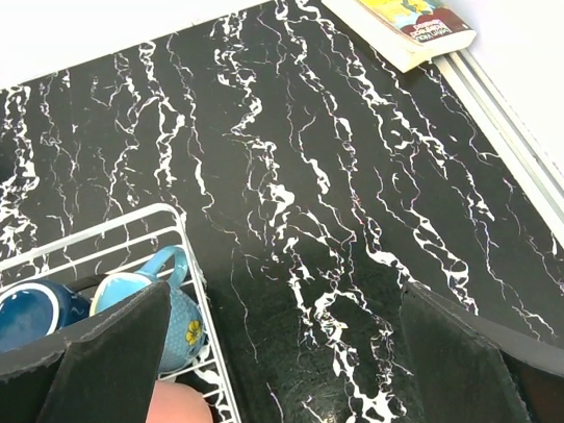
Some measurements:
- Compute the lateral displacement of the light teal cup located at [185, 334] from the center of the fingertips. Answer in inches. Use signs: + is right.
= -3.5
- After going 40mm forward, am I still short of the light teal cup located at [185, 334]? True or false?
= True.
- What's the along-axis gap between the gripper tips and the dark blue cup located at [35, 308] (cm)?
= 10.2
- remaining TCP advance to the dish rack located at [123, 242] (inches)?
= 9.3
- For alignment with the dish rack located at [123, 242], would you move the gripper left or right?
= left
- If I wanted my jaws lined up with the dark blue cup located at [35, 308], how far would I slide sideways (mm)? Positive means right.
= -217
